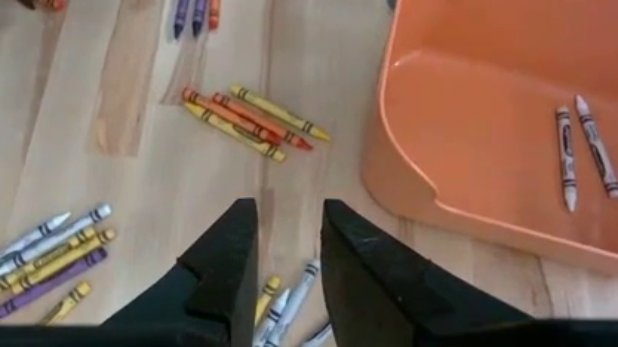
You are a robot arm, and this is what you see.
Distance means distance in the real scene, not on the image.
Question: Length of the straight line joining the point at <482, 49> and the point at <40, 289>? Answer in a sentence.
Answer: A string stretched from the point at <482, 49> to the point at <40, 289> would measure 39.5 centimeters.

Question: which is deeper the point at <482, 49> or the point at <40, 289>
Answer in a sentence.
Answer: Ranking the point at <482, 49> and the point at <40, 289> by depth, the farther comes out as the point at <482, 49>.

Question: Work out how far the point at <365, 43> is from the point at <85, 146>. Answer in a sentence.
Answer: The distance of the point at <365, 43> from the point at <85, 146> is about 25.7 centimeters.

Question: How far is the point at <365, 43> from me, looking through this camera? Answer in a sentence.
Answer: In camera coordinates, the point at <365, 43> has a depth of 43.6 centimeters.

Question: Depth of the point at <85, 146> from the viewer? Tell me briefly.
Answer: The point at <85, 146> is at a depth of 36.5 centimeters.

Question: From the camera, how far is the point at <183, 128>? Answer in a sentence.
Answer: The range from the camera to the point at <183, 128> is 38.3 centimeters.

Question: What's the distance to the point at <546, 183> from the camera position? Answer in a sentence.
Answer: The point at <546, 183> appears at a camera distance of 41.1 centimeters.

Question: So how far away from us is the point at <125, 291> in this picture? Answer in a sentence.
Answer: The photo places the point at <125, 291> at a depth of 33.6 centimeters.

